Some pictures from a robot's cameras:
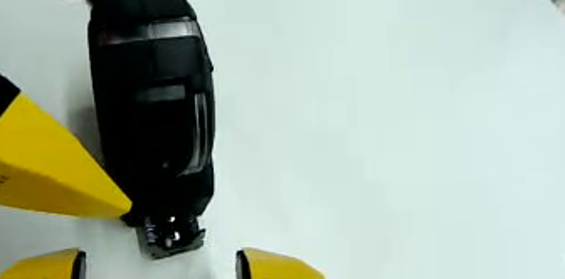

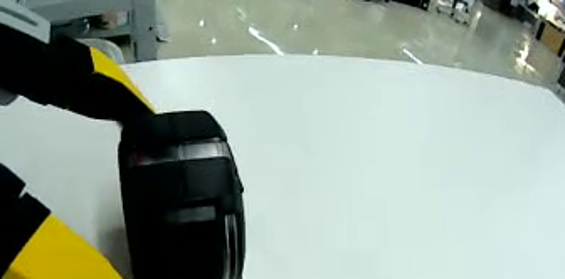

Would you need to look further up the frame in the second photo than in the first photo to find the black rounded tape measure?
no
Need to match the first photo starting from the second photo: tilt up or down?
down
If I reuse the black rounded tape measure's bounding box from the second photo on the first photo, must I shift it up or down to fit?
up
